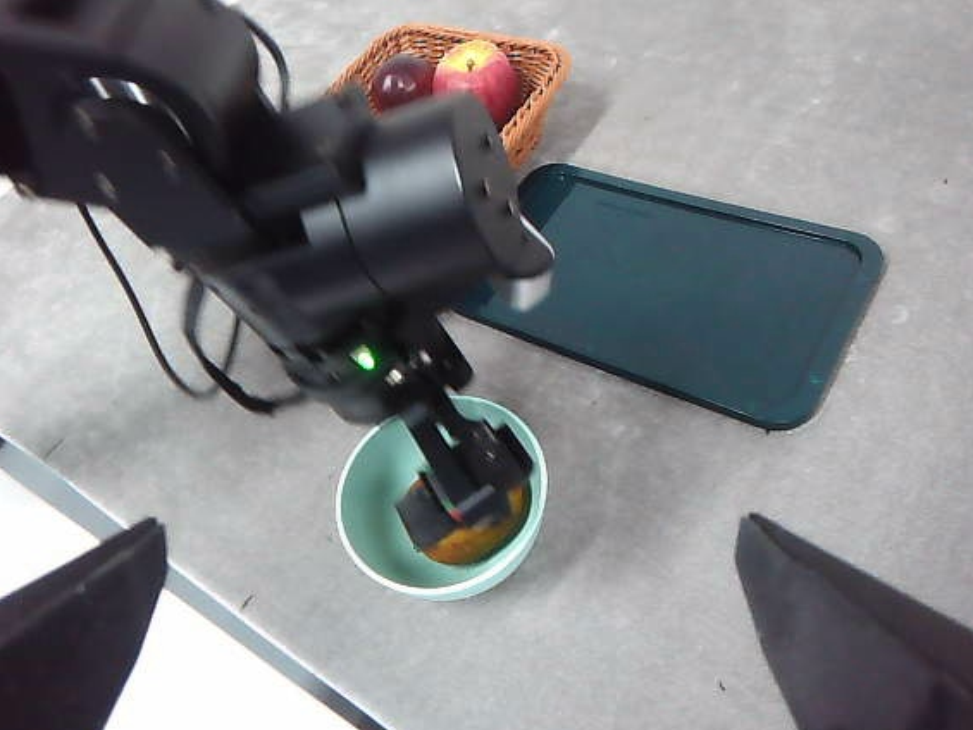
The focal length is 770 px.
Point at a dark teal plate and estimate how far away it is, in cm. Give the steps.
Location: (679, 288)
Edges: (544, 233), (848, 344)
Size in pixels = sqrt((848 - 544)^2 + (344 - 233)^2) = 324 px
Actual size: about 22.4 cm
Distance from the camera = focal length * actual size / size in pixels = 770 * 22.4 / 324 = 53.2 cm
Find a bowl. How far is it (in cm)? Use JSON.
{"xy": [378, 531], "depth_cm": 45.0}
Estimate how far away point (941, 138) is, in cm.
56.4
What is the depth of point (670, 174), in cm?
60.7
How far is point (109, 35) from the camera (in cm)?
22.0
